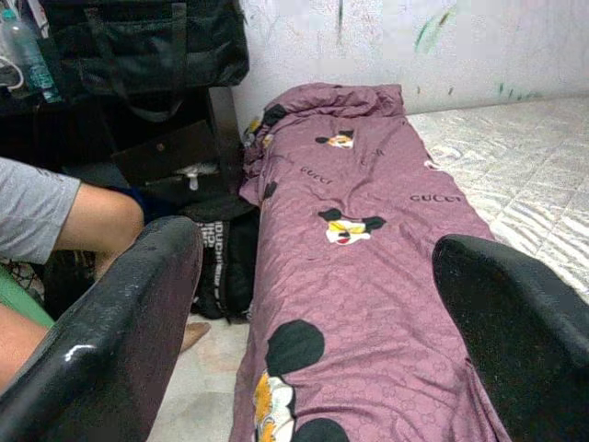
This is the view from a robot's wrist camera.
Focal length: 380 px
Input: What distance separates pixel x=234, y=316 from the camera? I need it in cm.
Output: Relative to the camera, pixel x=234, y=316 sits at a depth of 114.9cm.
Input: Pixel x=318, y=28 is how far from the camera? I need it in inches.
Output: The camera is separated from pixel x=318, y=28 by 49.6in.
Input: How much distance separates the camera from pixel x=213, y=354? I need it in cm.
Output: The distance between the lens and pixel x=213, y=354 is 105.7cm.
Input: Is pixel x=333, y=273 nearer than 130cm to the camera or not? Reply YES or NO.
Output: YES.
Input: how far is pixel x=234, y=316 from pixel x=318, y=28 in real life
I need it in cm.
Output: The distance from pixel x=318, y=28 to pixel x=234, y=316 is 98.8cm.
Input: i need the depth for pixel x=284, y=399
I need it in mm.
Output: The range from the camera to pixel x=284, y=399 is 474mm.
